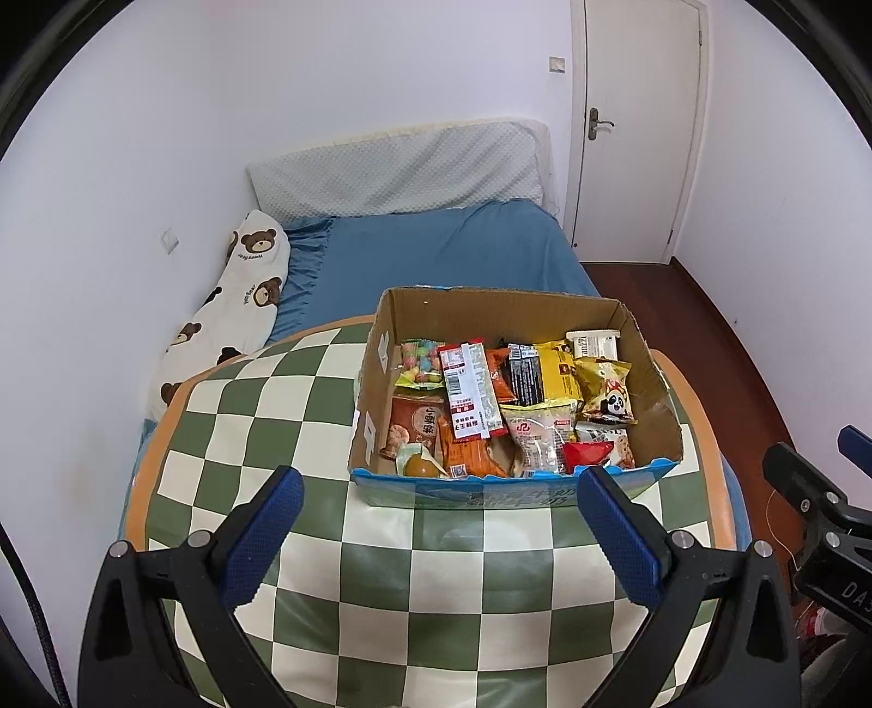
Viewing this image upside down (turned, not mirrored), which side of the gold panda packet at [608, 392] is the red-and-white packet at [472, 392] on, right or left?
Right.
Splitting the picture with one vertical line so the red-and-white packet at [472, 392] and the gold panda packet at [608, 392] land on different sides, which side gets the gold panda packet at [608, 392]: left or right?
Right.
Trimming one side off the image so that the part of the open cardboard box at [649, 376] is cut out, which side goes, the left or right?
Right.
